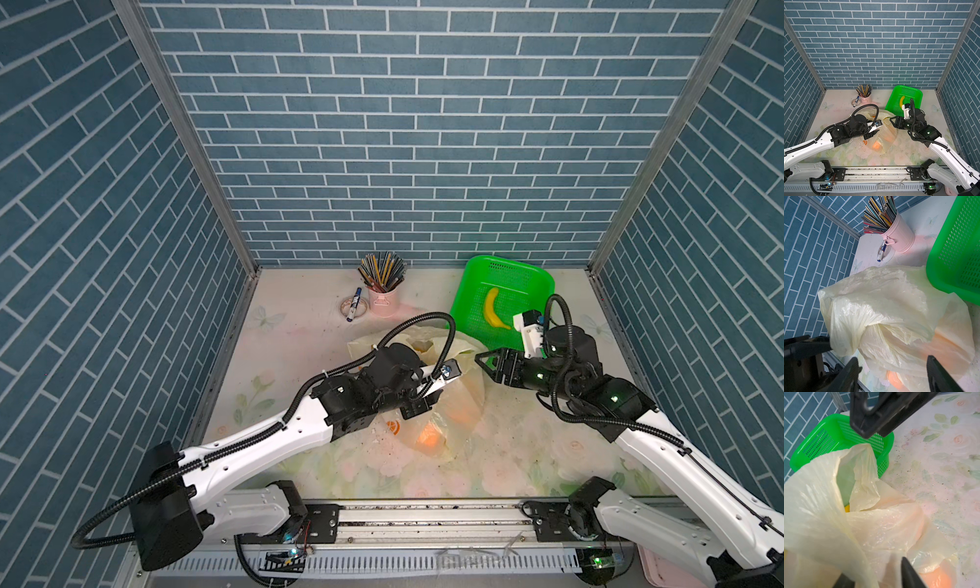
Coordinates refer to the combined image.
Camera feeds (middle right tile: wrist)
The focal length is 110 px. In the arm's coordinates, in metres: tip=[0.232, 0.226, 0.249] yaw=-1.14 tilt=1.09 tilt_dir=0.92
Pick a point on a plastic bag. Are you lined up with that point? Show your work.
Plastic bag: at (883, 304)
Spot straight below the gripper: (943, 356)
Offset right in the picture ≈ -0.034 m
Offset up in the picture ≈ 0.062 m
Picture right, in the arm's axes = (cos(yaw), sin(yaw)) = (cos(-1.14), sin(-1.14)) = (0.418, -0.909)
Picture up, in the arm's axes = (-sin(yaw), cos(yaw)) = (0.909, 0.418)
Move = offset right × picture right + offset up × picture up = -0.034 × (0.418, -0.909) + 0.062 × (0.909, 0.418) = (0.042, 0.057) m
New position = tip + move = (0.232, 0.226) + (0.042, 0.057) = (0.274, 0.283) m
Distance to move = √(0.042² + 0.057²) = 0.071 m
Lined up (within 0.02 m)? 0.071 ≥ 0.02, so no
